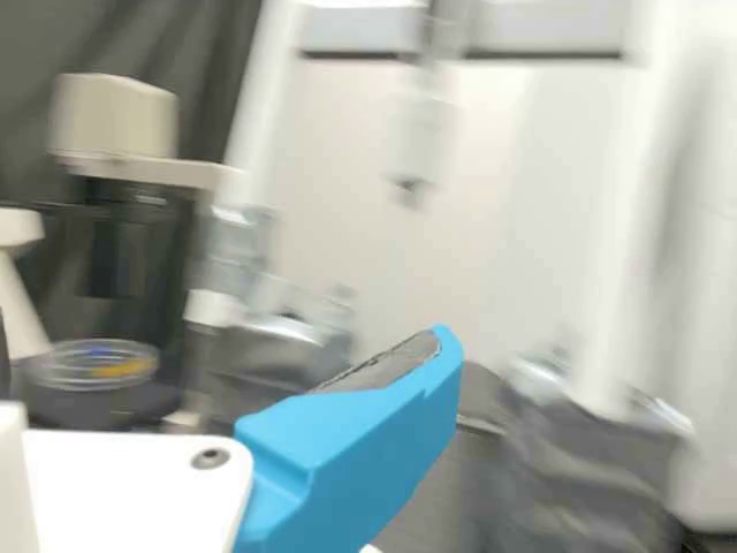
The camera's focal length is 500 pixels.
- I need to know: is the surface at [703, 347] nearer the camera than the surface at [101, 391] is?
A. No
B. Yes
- B. Yes
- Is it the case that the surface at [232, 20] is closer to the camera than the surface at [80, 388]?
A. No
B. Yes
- A. No
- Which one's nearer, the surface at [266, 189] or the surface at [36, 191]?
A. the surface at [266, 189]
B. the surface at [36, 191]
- A. the surface at [266, 189]
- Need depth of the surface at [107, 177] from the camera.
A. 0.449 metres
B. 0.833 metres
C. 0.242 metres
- A. 0.449 metres
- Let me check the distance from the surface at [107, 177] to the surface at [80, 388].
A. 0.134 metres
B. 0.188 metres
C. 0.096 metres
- B. 0.188 metres
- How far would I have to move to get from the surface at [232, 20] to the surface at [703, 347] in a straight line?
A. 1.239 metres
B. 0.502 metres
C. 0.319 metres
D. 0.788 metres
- A. 1.239 metres
